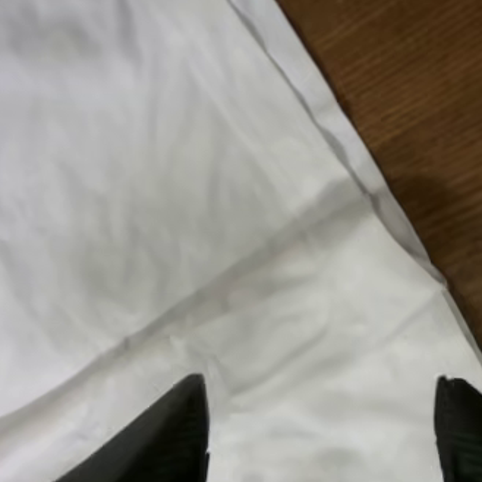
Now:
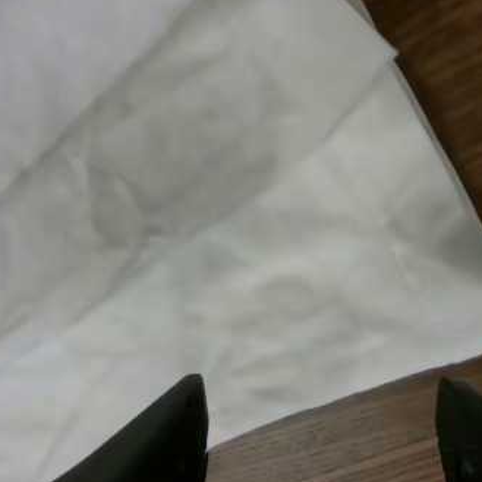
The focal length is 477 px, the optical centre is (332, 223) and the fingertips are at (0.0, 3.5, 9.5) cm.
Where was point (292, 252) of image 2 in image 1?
[349, 426]
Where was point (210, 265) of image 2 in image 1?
[275, 434]
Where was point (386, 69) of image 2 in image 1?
[437, 296]
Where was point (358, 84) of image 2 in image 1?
[414, 305]
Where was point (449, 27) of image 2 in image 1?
out of view
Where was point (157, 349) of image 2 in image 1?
out of view
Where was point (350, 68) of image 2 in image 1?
[409, 294]
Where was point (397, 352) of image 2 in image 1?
out of view
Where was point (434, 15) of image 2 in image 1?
[474, 250]
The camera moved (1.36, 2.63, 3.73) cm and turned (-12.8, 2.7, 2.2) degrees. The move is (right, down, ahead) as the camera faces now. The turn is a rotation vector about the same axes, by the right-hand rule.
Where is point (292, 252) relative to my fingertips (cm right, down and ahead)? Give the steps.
Same point in image 1: (349, 426)
Lens distortion: small
Corrected for the turn = (349, 426) rotated by (12.8, -2.7, -2.2) degrees = (331, 309)
Disparity in y = 309 - 252 = 57 px
Pixels from centre = 309 - 223 = 86 px
Depth = (focal length * move down - pixels from centre * move ahead) / disparity = (477 * 2.63 - 86 * 3.73) / 57 = (1254.51 - 320.78) / 57 = 933.73 / 57 = 16.4 cm
Right of the camera = (x - centre x) * depth / focal length = (292 - 332) * 16.4 / 477 = -1.4 cm
Down from the camera = (y - centre y) * depth / focal length = (252 - 223) * 16.4 / 477 = 1.0 cm
From the fingertips = (right, down, depth) - fingertips = (-1.4, 1.0, 16.4) - (0.0, 3.5, 9.5) = (-1.4, -2.5, 6.9) cm
Would closing now pinch that exact spot? no
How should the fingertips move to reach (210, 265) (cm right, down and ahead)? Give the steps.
Same point in image 1: (275, 434)
Lens distortion: small
Corrected for the turn = (275, 434) rotated by (12.8, -2.7, -2.2) degrees = (262, 319)
Disparity in y = 319 - 265 = 54 px
Pixels from centre = 319 - 223 = 96 px
Depth = (focal length * move down - pixels from centre * move ahead) / disparity = (477 * 2.63 - 96 * 3.73) / 54 = (1254.51 - 358.08) / 54 = 896.43 / 54 = 16.6 cm
Right of the camera = (x - centre x) * depth / focal length = (210 - 332) * 16.6 / 477 = -4.2 cm
Down from the camera = (y - centre y) * depth / focal length = (265 - 223) * 16.6 / 477 = 1.5 cm
From the fingertips = (right, down, depth) - fingertips = (-4.2, 1.5, 16.6) - (0.0, 3.5, 9.5) = (-4.2, -2.0, 7.1) cm
Would closing now pinch that exact spot? no
